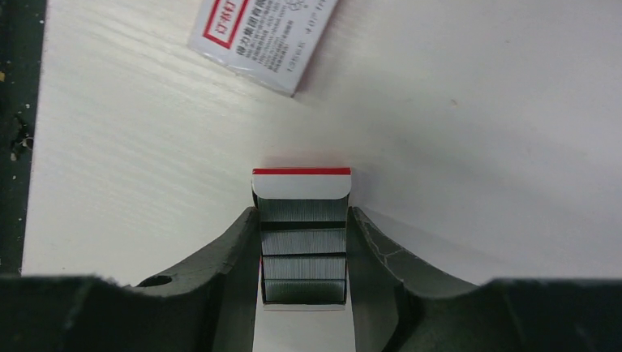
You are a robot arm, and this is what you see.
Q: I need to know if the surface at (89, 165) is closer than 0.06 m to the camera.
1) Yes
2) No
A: 2)
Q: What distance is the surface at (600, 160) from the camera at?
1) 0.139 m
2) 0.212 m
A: 1)
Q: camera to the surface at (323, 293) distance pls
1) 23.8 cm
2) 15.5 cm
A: 2)
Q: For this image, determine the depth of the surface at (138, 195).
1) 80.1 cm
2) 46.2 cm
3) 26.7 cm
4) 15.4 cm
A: 4)
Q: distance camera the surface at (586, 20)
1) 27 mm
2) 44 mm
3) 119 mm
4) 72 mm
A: 3)
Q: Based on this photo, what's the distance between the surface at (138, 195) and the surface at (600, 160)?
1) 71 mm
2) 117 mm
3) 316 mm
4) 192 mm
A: 4)
